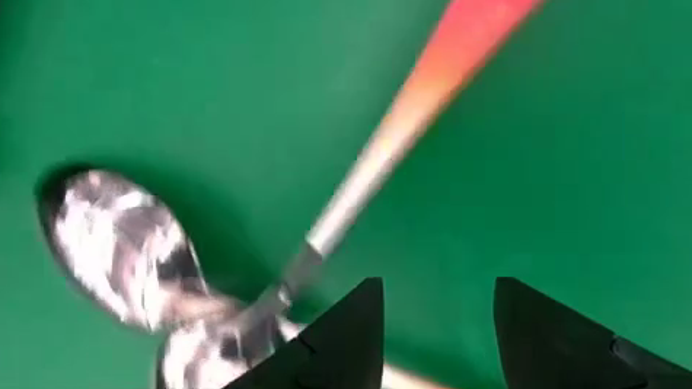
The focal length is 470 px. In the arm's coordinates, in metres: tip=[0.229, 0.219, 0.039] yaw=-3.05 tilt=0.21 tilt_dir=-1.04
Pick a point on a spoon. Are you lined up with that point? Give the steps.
Spoon: at (118, 239)
Spot straight below the gripper: (440, 256)
Offset right in the image ≈ -0.098 m
Offset up in the image ≈ 0.007 m
Image right, in the arm's axes = (cos(yaw), sin(yaw)) = (cos(-3.05), sin(-3.05)) = (-0.996, -0.091)
Image up, in the arm's axes = (-sin(yaw), cos(yaw)) = (0.091, -0.996)
Move = offset right × image right + offset up × image up = -0.098 × (-0.996, -0.091) + 0.007 × (0.091, -0.996) = (0.098, 0.002) m
New position = tip + move = (0.229, 0.219) + (0.098, 0.002) = (0.327, 0.221) m
Distance to move = √(0.098² + 0.002²) = 0.098 m
Lined up (within 0.02 m)? 0.098 ≥ 0.02, so no
